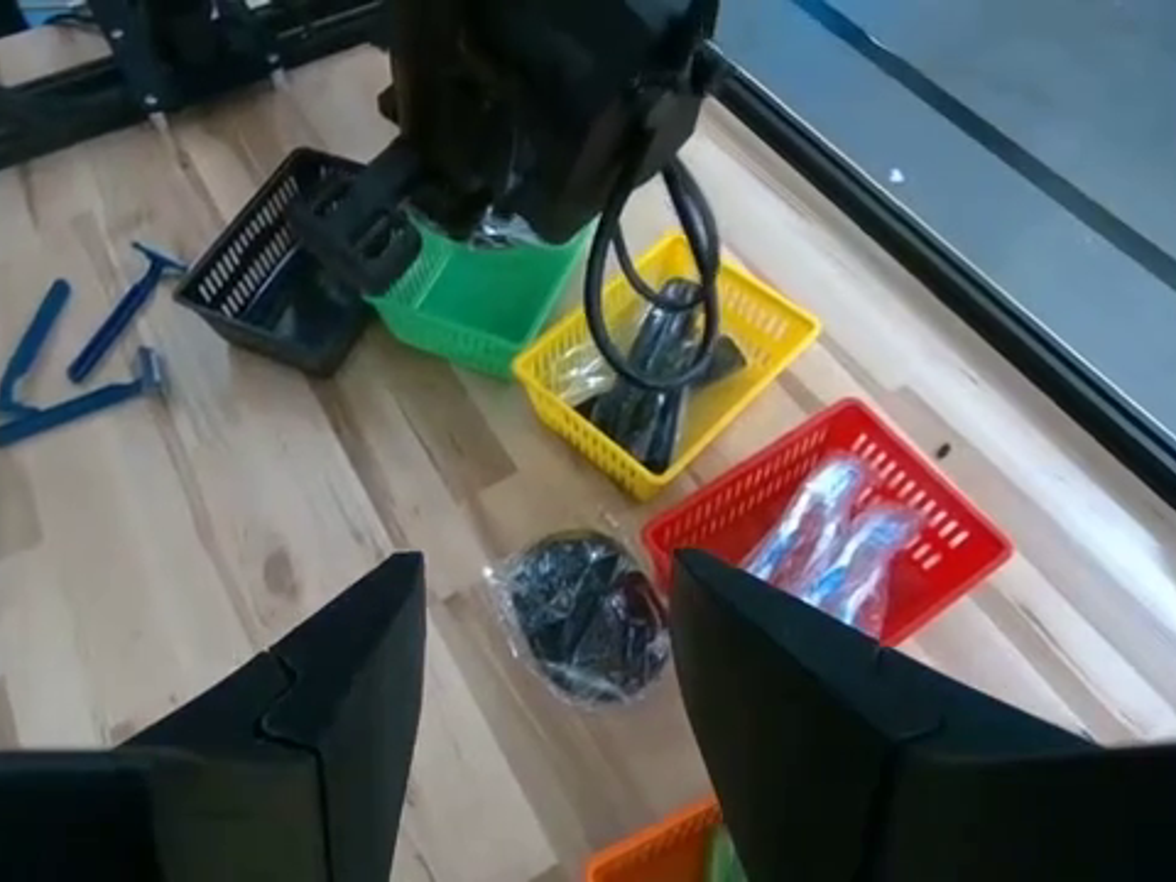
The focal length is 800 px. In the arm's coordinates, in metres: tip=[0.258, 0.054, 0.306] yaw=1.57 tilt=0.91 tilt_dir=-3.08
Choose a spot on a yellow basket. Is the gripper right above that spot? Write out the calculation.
Yellow basket: at (667, 368)
Spot straight below the gripper: (552, 827)
Error right in the image ≈ 0.081 m
Error up in the image ≈ 0.254 m
Image right, in the arm's axes = (cos(yaw), sin(yaw)) = (cos(1.57), sin(1.57)) = (0.001, 1.000)
Image up, in the arm's axes = (-sin(yaw), cos(yaw)) = (-1.000, 0.001)
Move = error right × image right + error up × image up = 0.081 × (0.001, 1.000) + 0.254 × (-1.000, 0.001) = (-0.254, 0.081) m
Goal = tip + move = (0.258, 0.054) + (-0.254, 0.081) = (0.004, 0.135) m
Length of the move = √((-0.254)² + 0.081²) = 0.267 m
Lined up (within 0.02 m)? 0.267 ≥ 0.02, so no
